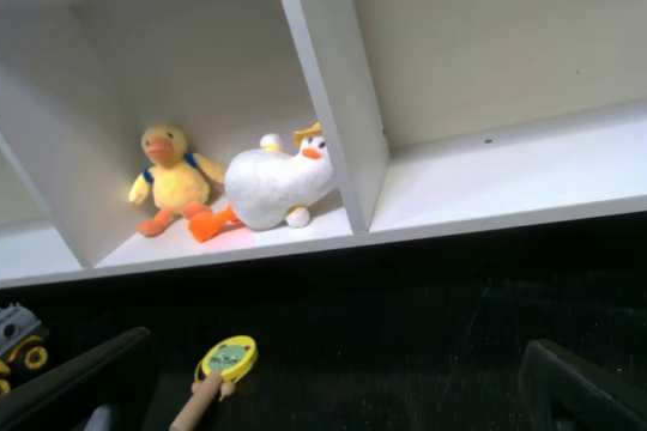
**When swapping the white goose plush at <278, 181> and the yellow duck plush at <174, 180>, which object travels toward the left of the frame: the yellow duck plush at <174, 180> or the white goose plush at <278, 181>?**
the white goose plush

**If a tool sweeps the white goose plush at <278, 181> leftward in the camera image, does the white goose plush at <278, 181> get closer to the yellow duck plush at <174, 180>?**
yes

